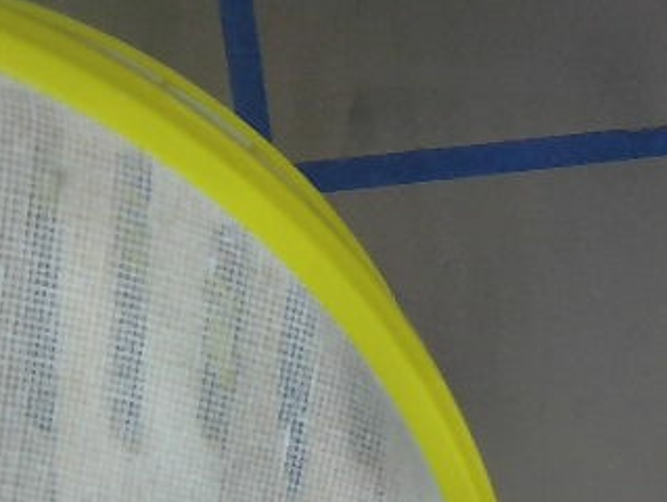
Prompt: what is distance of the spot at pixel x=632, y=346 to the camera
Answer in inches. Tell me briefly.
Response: Somewhere near 12.6 in.

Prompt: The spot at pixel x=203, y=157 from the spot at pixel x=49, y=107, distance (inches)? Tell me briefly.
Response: About 1.5 in apart.

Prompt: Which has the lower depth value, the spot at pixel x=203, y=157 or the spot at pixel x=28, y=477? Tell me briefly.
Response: The spot at pixel x=203, y=157, by the look of it.

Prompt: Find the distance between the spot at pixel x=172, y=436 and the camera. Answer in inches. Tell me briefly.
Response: Somewhere near 6.8 in.

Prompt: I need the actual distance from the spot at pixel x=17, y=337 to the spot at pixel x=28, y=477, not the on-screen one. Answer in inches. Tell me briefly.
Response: Just about 1.1 in.

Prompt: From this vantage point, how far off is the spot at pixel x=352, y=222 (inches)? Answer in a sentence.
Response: Its depth is about 12.1 in.

